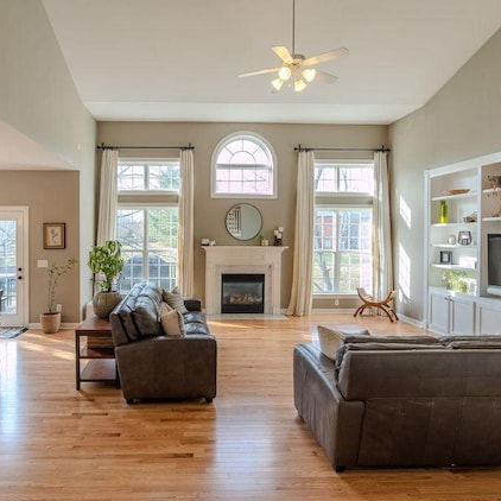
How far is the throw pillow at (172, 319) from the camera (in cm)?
377.3
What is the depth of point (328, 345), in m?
3.039
